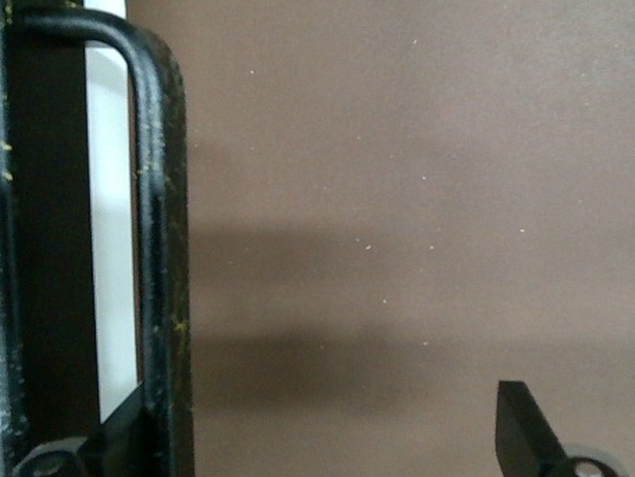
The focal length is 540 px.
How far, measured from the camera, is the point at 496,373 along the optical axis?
0.905 feet

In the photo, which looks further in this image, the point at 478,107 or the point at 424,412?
the point at 424,412

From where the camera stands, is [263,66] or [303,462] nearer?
[263,66]

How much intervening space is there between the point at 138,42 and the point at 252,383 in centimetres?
22.0

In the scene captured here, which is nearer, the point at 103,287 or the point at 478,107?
the point at 103,287

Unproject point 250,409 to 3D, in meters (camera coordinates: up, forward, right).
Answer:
(-0.094, 0.306, -0.036)

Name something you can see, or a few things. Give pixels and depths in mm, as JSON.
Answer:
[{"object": "handle", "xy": [157, 271], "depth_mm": 122}]

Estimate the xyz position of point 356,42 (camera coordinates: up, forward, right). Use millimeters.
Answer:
(98, 264, 20)

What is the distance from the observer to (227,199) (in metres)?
0.290

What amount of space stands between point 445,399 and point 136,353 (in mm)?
174

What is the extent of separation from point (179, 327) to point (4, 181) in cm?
5.2

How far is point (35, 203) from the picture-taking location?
136 millimetres

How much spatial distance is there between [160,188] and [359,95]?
0.169 meters

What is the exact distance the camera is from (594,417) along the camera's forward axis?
270mm

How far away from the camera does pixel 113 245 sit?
16.2 centimetres

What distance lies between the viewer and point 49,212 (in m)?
0.141

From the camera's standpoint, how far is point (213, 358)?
0.306m

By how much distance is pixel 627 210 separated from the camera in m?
0.250
